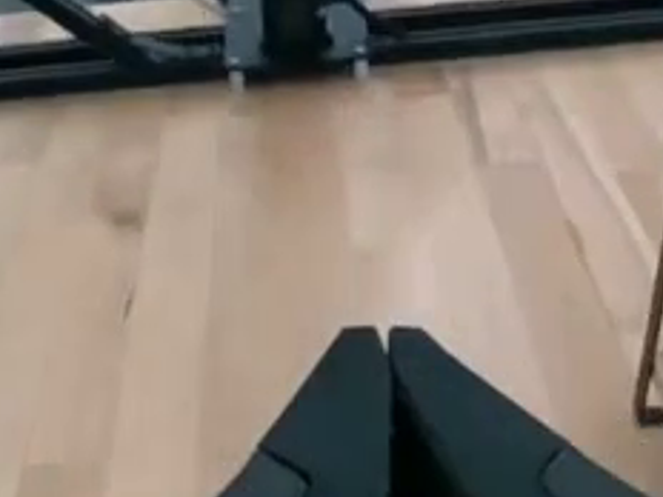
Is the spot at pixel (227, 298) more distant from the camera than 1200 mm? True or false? False
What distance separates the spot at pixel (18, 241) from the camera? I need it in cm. ~64.5 cm
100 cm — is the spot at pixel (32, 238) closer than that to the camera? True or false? True
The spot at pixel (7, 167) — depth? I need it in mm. ~725 mm
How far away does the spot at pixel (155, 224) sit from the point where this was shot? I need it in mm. ~652 mm
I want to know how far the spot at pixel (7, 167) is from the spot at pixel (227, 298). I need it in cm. ~25.8 cm
